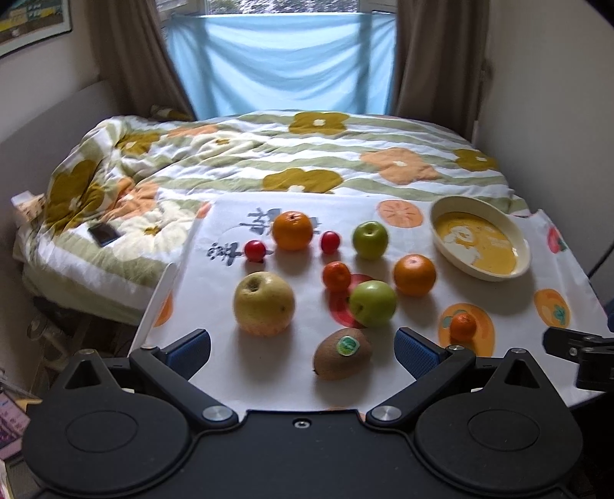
How far into the scene is the surface at (221, 227), counting from the camera (cm)? Number only.
46.0
depth from camera for the brown kiwi at (342, 354)
(Unit: cm) Number only.
27.3
Please tell me the depth of the dark phone at (103, 234) as seen from the camera. (Unit: cm) Number only.
74.8
Which has the larger depth value, the surface at (420, 397) or the surface at (457, 294)?
surface at (457, 294)
